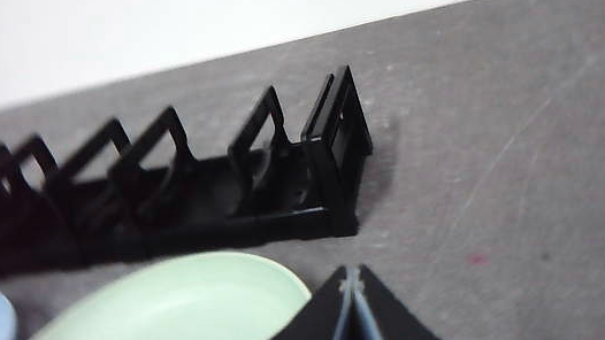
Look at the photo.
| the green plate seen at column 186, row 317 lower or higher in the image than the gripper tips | Lower. |
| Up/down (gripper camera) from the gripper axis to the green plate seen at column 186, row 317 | Down. |
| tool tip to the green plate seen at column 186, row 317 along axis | 16.1 cm. |
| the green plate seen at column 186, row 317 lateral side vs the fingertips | Left. |
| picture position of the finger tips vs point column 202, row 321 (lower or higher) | Higher. |
